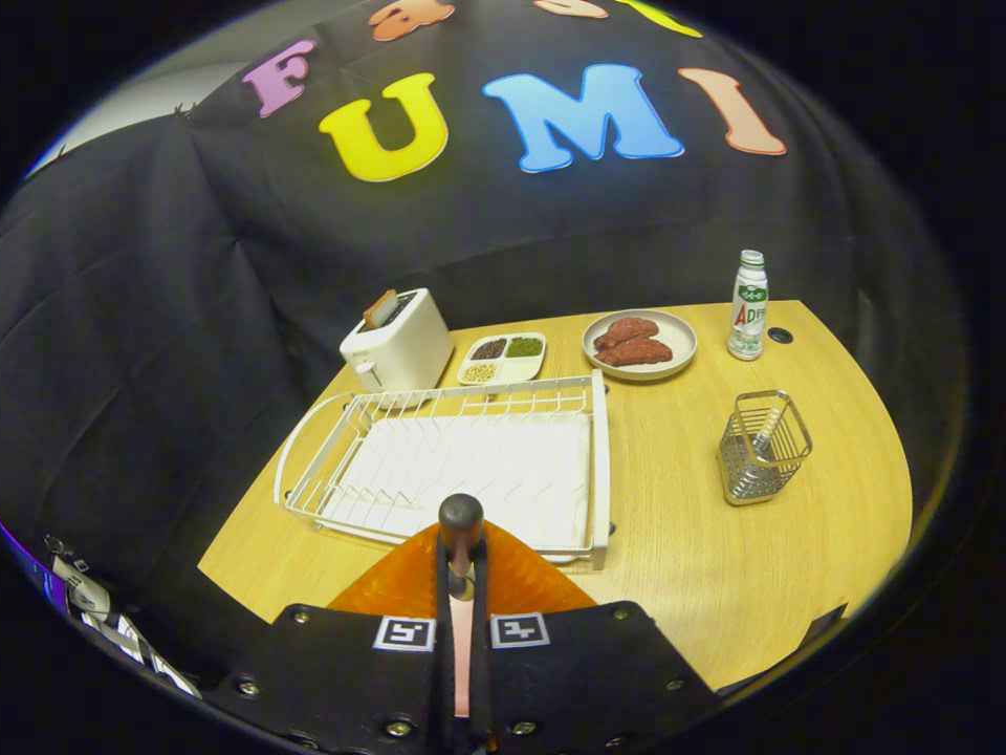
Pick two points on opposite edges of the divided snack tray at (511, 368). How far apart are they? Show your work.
Real size ~ 15.6 cm
Edges: (463, 360), (544, 356)
Size in pixels = sqrt((544 - 463)**2 + (360 - 356)**2) = 81 px
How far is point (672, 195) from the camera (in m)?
0.482
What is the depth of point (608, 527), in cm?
21.6
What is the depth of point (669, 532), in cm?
27.3
